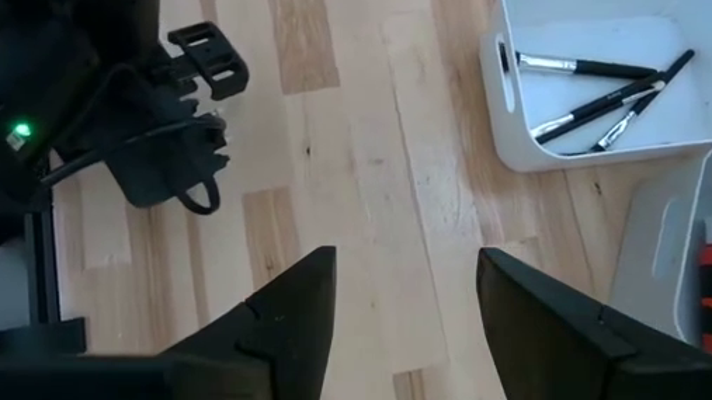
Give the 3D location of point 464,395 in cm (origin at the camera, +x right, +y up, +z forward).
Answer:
(8.0, -14.3, 33.6)

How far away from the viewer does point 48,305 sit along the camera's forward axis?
340mm

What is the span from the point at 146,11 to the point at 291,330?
0.197 m

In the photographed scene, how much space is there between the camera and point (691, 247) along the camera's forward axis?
1.148 feet

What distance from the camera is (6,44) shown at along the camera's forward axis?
0.159 meters

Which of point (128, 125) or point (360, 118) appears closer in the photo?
point (128, 125)

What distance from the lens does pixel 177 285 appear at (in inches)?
13.50

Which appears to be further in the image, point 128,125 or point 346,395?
point 346,395

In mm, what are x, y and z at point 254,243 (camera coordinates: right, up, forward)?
(-76, -33, 349)

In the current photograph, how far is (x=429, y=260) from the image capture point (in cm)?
34.9

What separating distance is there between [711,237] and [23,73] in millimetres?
431

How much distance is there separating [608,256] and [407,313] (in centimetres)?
16.5

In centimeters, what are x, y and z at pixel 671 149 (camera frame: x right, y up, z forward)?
(20.9, 3.3, 29.3)

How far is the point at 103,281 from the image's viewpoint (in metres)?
0.342

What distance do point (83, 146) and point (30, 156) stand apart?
0.073 m

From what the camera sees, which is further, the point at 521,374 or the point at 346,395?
the point at 346,395

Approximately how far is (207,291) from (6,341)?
0.463 feet

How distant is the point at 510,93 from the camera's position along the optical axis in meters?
0.337

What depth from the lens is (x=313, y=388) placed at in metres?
0.083

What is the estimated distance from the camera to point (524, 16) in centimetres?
35.9

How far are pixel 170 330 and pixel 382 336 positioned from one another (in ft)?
0.512

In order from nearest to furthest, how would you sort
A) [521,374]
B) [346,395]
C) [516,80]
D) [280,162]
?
[521,374] < [516,80] < [346,395] < [280,162]

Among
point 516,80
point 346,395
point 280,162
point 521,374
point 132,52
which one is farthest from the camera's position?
point 280,162
